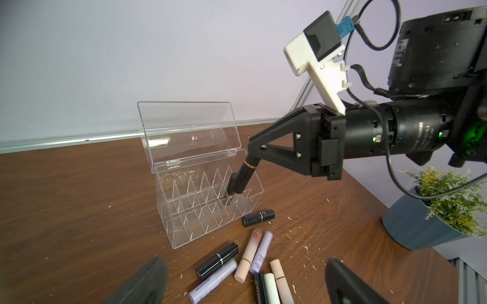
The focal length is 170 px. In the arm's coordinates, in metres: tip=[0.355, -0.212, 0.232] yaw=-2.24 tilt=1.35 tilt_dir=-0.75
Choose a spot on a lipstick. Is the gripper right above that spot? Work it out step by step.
Lipstick: at (213, 264)
Going straight down, the gripper lands: below the picture
Gap right in the picture ~ 0.011 m
Gap up in the picture ~ 0.073 m
Picture right, in the arm's axes = (cos(yaw), sin(yaw)) = (cos(-2.24), sin(-2.24)) = (-0.620, -0.784)
Picture up, in the arm's axes = (-sin(yaw), cos(yaw)) = (0.784, -0.620)
Move = gap right * picture right + gap up * picture up = 0.011 * (-0.620, -0.784) + 0.073 * (0.784, -0.620) = (0.050, -0.054) m
New position = tip + move = (0.355, -0.212) + (0.050, -0.054) = (0.405, -0.266) m
Length of the move = sqrt(0.050**2 + (-0.054)**2) = 0.074 m
Lined up (within 0.02 m)? 0.074 >= 0.02, so no
